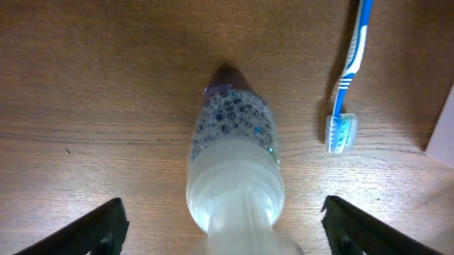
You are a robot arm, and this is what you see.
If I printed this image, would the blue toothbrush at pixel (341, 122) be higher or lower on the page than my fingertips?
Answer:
higher
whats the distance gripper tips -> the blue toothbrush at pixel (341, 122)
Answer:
153mm
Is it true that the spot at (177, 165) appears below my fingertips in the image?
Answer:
no
